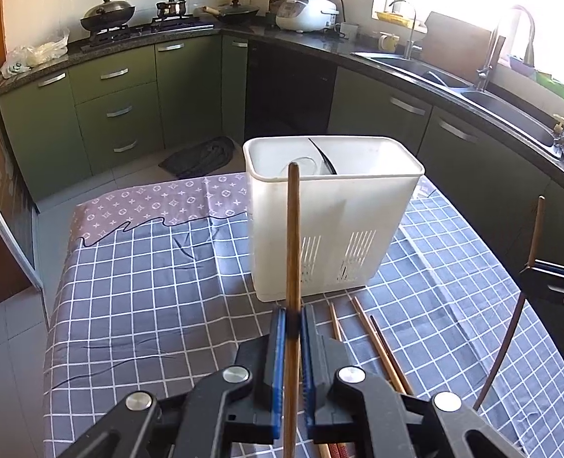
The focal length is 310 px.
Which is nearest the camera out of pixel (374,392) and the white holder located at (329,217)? pixel (374,392)
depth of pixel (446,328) 0.301 meters
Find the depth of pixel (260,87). 1.423 meters
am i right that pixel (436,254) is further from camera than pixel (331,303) yes
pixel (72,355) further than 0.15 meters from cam yes
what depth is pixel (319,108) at 1.174 meters
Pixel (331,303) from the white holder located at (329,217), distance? 0.115 meters
